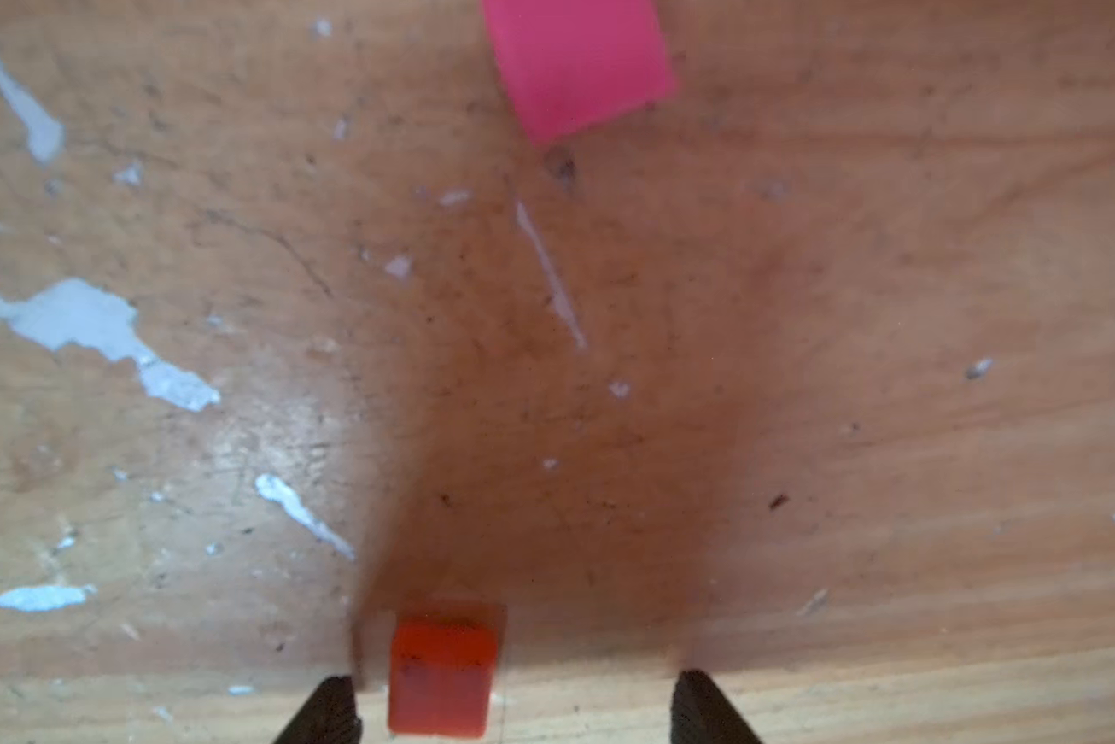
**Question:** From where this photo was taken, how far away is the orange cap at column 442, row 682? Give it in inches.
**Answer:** 4 in

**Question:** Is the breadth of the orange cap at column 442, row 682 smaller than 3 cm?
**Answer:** yes

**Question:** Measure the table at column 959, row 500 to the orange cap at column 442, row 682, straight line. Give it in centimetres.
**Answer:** 9 cm

